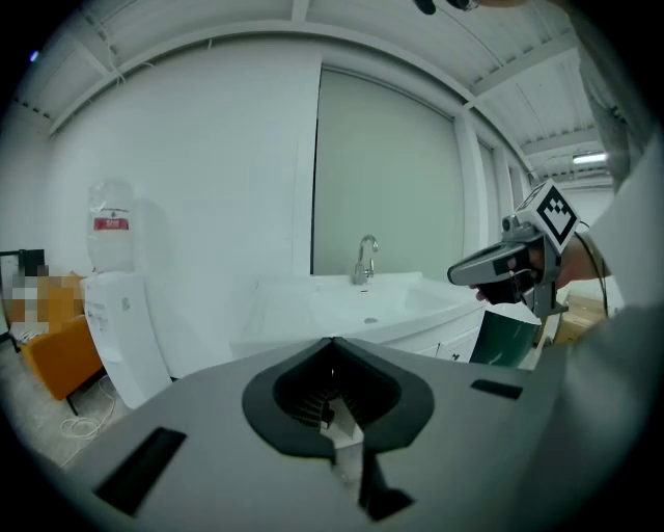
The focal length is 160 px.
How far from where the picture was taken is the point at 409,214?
43.20 inches

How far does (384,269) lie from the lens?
108.9 cm

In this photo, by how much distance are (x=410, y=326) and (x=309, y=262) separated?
1.847 feet

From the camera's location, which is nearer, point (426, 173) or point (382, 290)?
point (382, 290)

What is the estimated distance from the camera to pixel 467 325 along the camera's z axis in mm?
516

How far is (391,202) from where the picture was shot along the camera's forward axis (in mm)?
1049

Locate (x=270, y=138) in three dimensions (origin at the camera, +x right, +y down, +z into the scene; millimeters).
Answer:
(-330, -670, 671)

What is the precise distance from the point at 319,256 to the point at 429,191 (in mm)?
1071

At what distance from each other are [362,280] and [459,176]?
61.51 inches

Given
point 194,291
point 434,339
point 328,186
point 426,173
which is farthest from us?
point 426,173

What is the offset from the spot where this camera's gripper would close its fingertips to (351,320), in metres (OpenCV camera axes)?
(0.082, 0.213, 0.602)

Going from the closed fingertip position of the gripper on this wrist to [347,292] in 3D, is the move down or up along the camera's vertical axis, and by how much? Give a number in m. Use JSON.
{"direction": "down", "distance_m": 0.087}

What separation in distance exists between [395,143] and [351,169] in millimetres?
497

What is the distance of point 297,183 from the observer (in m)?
0.737

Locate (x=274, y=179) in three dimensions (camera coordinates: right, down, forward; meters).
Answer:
(-0.291, -0.430, 0.708)

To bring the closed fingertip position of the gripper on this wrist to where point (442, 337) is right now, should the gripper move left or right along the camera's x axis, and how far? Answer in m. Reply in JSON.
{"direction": "right", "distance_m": 0.394}

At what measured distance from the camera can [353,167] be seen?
0.954m

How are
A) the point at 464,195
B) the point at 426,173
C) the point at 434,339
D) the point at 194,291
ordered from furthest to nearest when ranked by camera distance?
the point at 464,195
the point at 426,173
the point at 194,291
the point at 434,339

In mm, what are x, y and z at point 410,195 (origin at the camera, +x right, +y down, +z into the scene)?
(605, -531, 1084)

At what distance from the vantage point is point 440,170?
1.145 m

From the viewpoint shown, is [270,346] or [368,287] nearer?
[270,346]

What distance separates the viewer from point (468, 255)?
1.263 m

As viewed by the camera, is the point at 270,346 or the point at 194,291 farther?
the point at 194,291

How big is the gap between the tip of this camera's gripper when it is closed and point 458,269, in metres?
0.172

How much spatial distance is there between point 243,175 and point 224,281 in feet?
1.793

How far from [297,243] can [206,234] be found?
0.468 meters

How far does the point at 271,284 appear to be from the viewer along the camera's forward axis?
0.749m
